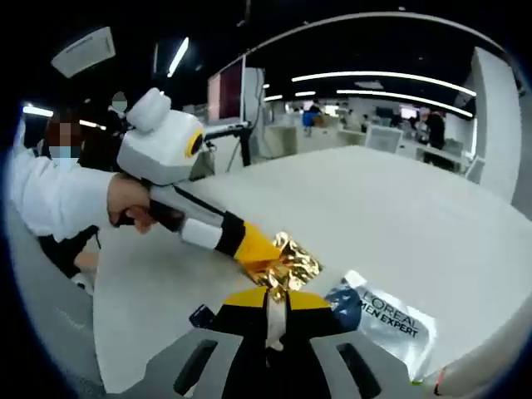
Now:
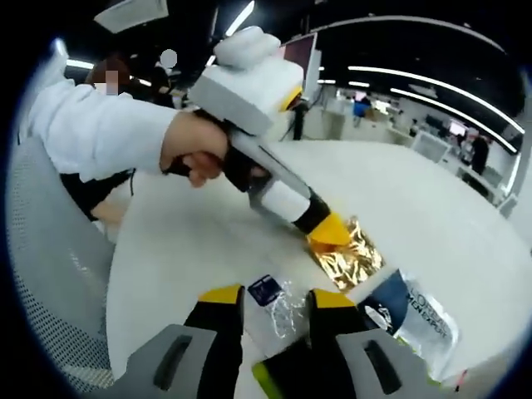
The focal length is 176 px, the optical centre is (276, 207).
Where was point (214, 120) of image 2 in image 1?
[136, 179]
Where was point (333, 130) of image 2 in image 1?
[286, 145]
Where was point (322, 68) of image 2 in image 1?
[267, 85]
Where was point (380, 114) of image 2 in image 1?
[330, 118]
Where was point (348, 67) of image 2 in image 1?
[292, 79]
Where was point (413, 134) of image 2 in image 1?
[365, 129]
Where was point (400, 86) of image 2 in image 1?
[345, 86]
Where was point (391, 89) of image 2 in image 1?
[337, 91]
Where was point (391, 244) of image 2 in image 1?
[336, 252]
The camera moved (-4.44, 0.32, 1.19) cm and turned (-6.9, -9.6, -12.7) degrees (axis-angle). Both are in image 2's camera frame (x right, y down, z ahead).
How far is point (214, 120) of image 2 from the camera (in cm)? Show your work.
Same point in image 1: (136, 179)
Lens distortion: too large to triangulate
Depth by eye ≈ 10.8 cm
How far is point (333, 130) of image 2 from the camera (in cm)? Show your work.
Same point in image 1: (286, 145)
Lens distortion: too large to triangulate
Depth by eye ≈ 290.6 cm
